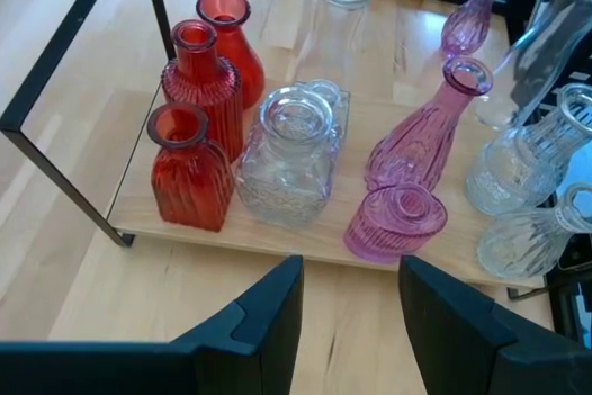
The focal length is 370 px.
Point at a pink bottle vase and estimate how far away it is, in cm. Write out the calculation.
Pixel: (466, 24)
Edges: (443, 25), (487, 30)
Size in the image = √((487 - 443)² + (30 - 25)²) = 44 px
Physical size ≈ 5.9 cm
Distance = focal length × physical size / size in the image = 370 × 5.9 / 44 = 49.6 cm
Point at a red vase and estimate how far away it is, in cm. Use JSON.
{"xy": [202, 77], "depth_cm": 25.8}
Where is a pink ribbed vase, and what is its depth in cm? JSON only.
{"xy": [401, 215], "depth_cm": 27.1}
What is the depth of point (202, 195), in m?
0.275
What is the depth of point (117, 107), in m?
0.410
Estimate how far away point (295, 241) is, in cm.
32.6
